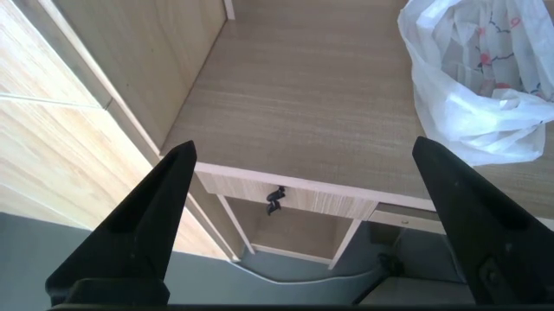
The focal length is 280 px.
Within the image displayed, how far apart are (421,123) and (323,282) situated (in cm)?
69.2

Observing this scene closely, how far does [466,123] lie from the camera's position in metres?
0.303

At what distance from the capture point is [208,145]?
38.3 centimetres

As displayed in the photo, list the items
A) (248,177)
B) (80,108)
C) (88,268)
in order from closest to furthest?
(88,268) < (80,108) < (248,177)

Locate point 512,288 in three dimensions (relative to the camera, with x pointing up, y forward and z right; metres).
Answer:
(-0.033, 0.073, 0.062)

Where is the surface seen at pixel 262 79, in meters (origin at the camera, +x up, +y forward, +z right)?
(0.128, 0.446, -0.021)

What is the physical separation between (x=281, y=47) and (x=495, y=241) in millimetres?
464

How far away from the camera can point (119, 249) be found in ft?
0.252

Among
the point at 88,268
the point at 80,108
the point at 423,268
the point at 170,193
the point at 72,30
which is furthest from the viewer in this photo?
the point at 423,268

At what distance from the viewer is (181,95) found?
1.366 ft

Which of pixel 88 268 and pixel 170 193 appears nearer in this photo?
pixel 88 268

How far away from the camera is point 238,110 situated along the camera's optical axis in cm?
41.5

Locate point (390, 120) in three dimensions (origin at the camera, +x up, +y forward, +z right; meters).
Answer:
(0.057, 0.393, 0.159)

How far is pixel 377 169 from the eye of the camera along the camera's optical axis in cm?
35.2

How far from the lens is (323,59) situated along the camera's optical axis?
1.529 ft

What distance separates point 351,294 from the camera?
2.910 feet

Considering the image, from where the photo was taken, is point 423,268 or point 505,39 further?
point 423,268

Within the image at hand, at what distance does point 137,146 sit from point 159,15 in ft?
0.521

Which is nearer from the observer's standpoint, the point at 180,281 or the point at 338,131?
the point at 338,131

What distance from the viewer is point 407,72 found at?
1.453 feet

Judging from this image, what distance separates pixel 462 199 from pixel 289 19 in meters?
0.508

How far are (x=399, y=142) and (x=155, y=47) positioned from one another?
32.9 cm

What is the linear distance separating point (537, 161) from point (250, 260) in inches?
31.66
